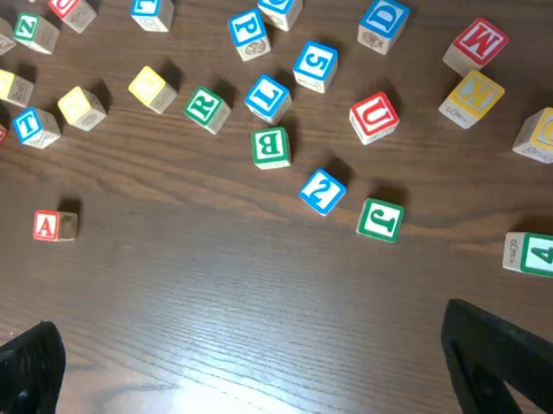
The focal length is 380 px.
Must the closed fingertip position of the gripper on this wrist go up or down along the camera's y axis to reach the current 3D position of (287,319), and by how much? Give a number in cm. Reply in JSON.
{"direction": "down", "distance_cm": 6.9}

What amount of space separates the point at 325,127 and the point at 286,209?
0.280 ft

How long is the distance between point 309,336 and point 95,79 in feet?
1.15

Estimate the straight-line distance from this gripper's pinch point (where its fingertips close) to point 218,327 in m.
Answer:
0.28

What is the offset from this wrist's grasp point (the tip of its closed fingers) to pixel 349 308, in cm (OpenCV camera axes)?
(7.4, 5.6, 24.6)

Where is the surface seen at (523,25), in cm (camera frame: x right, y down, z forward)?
(20.8, -15.4, 33.5)

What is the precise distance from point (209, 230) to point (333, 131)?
15.1 centimetres

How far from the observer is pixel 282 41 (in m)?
0.36

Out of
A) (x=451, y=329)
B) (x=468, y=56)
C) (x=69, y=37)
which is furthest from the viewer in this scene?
(x=69, y=37)

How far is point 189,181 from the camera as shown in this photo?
370 millimetres

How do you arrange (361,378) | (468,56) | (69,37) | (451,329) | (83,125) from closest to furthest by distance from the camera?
(451,329)
(468,56)
(361,378)
(83,125)
(69,37)

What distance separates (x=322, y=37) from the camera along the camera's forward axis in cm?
36.0

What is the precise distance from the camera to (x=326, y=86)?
0.35 metres

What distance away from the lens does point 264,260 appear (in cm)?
35.5

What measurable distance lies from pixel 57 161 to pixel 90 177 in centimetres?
4.8

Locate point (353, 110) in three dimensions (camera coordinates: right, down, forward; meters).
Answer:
(0.063, -0.081, 0.320)

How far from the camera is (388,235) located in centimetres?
31.0

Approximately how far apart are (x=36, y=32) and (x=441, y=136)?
1.388 ft

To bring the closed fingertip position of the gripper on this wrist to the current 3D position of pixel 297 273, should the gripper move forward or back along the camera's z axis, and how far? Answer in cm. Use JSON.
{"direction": "forward", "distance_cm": 25.5}

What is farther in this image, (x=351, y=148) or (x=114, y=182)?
(x=114, y=182)

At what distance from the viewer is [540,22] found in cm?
33.3

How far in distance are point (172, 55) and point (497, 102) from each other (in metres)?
0.31

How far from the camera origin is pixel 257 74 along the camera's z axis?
14.44 inches

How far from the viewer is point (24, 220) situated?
0.40m

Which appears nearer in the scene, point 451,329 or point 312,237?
point 451,329

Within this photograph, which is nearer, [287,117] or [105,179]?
[287,117]

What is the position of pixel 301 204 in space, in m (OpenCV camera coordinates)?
(0.022, -0.003, 0.353)
